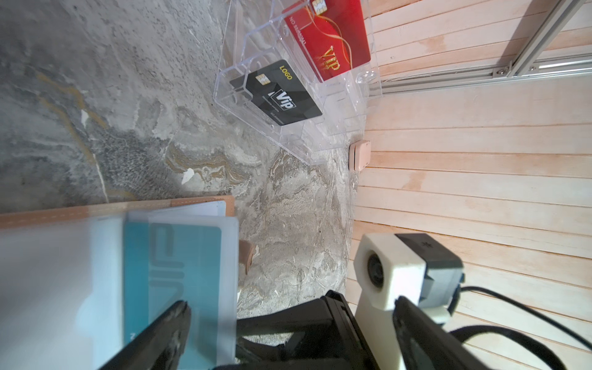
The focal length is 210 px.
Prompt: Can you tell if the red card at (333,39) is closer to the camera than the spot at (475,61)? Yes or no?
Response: Yes

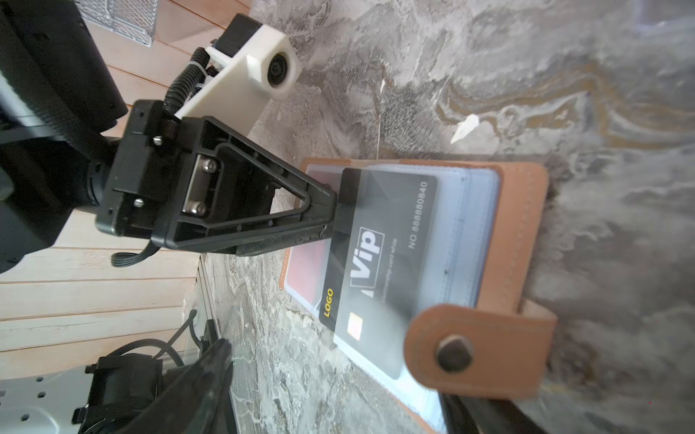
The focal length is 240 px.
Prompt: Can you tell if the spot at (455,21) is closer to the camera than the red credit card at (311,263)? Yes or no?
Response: Yes

